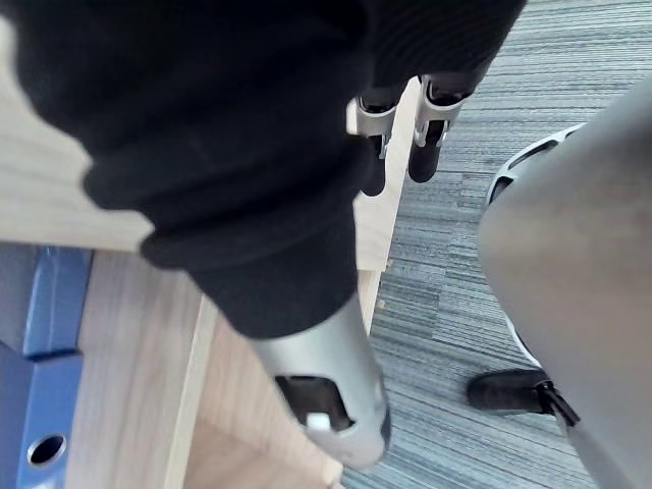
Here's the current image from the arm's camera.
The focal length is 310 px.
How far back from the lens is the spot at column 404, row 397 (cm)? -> 58.4 cm
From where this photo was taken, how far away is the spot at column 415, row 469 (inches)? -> 22.4 in
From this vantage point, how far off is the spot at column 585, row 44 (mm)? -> 499 mm
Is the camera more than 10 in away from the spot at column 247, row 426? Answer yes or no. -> yes
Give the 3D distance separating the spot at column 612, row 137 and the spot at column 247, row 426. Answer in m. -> 0.683 m
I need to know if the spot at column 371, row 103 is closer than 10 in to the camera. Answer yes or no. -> yes
